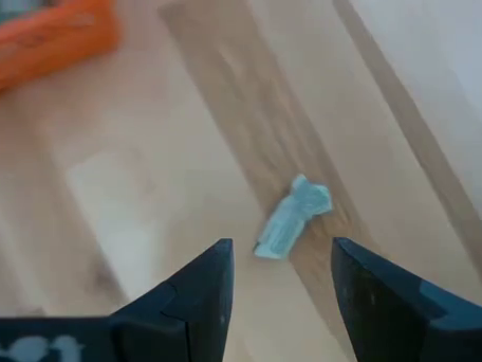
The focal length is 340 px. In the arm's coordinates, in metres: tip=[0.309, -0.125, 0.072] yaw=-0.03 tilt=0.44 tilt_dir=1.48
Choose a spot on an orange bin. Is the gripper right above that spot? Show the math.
Orange bin: pixel (39, 42)
Where the gripper would land: (271, 243)
Offset right in the picture ~ -0.103 m
Offset up in the picture ~ 0.089 m
Picture right, in the arm's axes = (cos(yaw), sin(yaw)) = (cos(-0.03), sin(-0.03)) = (1.000, -0.030)
Picture up, in the arm's axes = (-sin(yaw), cos(yaw)) = (0.030, 1.000)
Move = offset right * picture right + offset up * picture up = -0.103 * (1.000, -0.030) + 0.089 * (0.030, 1.000) = (-0.100, 0.092) m
New position = tip + move = (0.309, -0.125) + (-0.100, 0.092) = (0.209, -0.033) m
Distance to move = sqrt((-0.100)**2 + 0.092**2) = 0.136 m
Lined up (within 0.02 m)? 0.136 >= 0.02, so no
